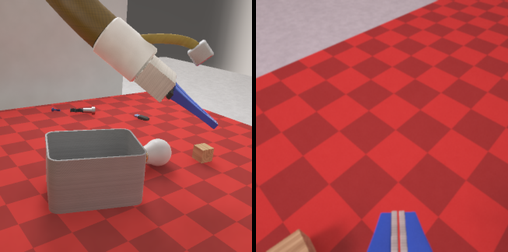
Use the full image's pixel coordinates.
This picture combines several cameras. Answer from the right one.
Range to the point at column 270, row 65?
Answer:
155.4 centimeters.
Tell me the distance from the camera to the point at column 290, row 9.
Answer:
227.6 centimeters.
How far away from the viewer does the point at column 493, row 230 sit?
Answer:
16.5 centimeters.
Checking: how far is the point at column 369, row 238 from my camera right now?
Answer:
16.7 centimeters.
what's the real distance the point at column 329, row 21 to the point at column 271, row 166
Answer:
215.4 centimeters.
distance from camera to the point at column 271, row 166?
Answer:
21.5 centimeters.
